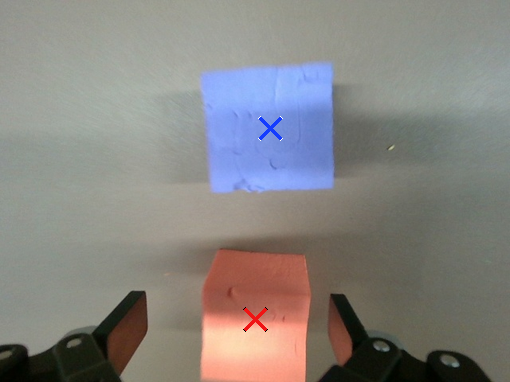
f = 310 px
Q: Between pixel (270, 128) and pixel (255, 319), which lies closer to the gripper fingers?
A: pixel (255, 319)
